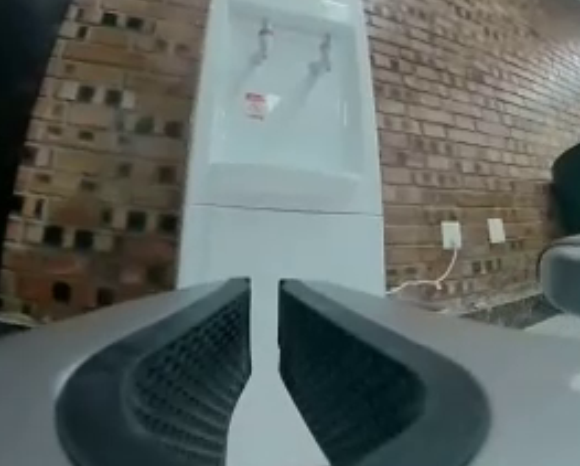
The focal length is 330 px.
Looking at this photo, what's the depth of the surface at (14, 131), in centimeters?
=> 54.9
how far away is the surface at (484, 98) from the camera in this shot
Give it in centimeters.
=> 123.7
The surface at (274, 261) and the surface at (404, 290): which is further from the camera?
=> surface at (404, 290)
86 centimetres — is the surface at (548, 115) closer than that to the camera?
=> no
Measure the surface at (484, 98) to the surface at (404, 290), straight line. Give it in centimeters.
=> 89.3
